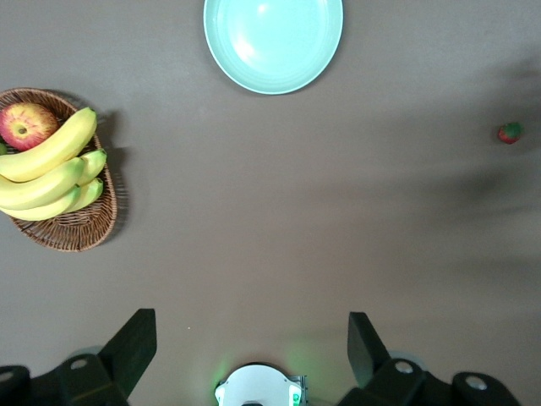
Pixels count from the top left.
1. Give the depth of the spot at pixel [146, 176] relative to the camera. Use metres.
0.569 metres
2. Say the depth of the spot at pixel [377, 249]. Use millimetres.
606 millimetres
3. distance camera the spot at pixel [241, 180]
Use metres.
0.567 metres
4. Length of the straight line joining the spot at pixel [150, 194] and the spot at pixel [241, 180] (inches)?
6.5 inches
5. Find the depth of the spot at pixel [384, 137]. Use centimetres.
53.7 centimetres
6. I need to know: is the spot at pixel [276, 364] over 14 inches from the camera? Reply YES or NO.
YES
